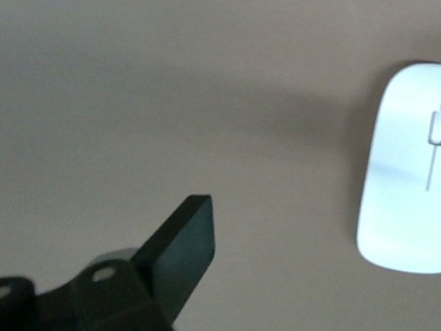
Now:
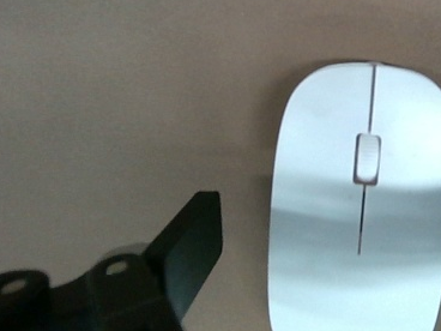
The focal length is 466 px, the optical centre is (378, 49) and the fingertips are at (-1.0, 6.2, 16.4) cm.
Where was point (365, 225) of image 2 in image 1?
[432, 174]
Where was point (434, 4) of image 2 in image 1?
out of view
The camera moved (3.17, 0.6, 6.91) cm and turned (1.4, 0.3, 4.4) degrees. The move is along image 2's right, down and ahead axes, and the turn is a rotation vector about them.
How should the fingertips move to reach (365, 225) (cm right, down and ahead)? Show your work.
Match in image 1: (432, 174)
Lens distortion: small
Corrected for the turn = (432, 174) rotated by (-1.4, -0.3, -4.4) degrees = (440, 182)
Disparity in x = 440 − 365 = 75 px
Pixels from centre = 440 − 378 = 62 px
Depth = (focal length × move right − pixels from centre × move ahead) / disparity = (466 × 3.17 − 62 × 6.91) / 75 = (1477.22 − 428.42) / 75 = 1048.8 / 75 = 14.0 cm
Right of the camera = (x − centre x) × depth / focal length = (365 − 378) × 14.0 / 466 = -0.4 cm
Down from the camera = (y − centre y) × depth / focal length = (225 − 49) × 14.0 / 466 = 5.3 cm
Offset = (right, down, depth) − fingertips = (-0.4, 5.3, 14.0) − (-1.0, 6.2, 16.4) = (0.6, -0.9, -2.4) cm
Between the fingers? maybe
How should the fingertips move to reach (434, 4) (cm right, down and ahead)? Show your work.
Match in image 1: out of view, so can't triangulate
Estimated depth ≈ 15.0 cm
Right of the camera = (x − centre x) × depth / focal length = (434 − 378) × 15.0 / 466 = 1.8 cm
Down from the camera = (y − centre y) × depth / focal length = (4 − 49) × 15.0 / 466 = -1.4 cm
Offset = (right, down, depth) − fingertips = (1.8, -1.4, 15.0) − (-1.0, 6.2, 16.4) = (2.8, -7.6, -1.4) cm
Between the fingers? no
